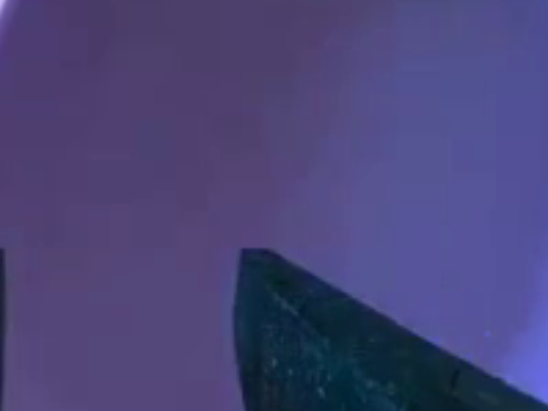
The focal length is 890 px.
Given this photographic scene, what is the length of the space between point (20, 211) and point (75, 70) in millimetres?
29

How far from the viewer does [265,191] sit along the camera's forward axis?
203 mm

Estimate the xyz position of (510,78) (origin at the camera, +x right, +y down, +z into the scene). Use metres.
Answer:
(0.057, -0.032, 0.240)

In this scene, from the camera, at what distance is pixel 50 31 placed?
0.521 feet

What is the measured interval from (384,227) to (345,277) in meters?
0.01

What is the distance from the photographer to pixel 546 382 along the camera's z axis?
254mm

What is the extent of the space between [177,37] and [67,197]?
40 millimetres

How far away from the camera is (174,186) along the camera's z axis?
188 mm

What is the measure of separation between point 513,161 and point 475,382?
17.5 centimetres

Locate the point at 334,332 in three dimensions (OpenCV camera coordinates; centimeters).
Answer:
(0.5, 1.1, 8.6)

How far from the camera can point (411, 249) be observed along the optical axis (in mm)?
233

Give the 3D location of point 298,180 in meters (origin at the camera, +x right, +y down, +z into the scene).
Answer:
(0.005, -0.006, 0.208)

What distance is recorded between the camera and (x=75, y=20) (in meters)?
0.16

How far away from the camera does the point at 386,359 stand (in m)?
0.08

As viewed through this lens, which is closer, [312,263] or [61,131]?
[61,131]

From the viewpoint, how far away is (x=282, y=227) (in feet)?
0.68

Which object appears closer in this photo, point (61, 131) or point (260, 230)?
point (61, 131)

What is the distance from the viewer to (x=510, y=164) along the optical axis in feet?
0.81

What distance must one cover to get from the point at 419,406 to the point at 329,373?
12mm

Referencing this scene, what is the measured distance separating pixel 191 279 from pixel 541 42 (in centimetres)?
11.0
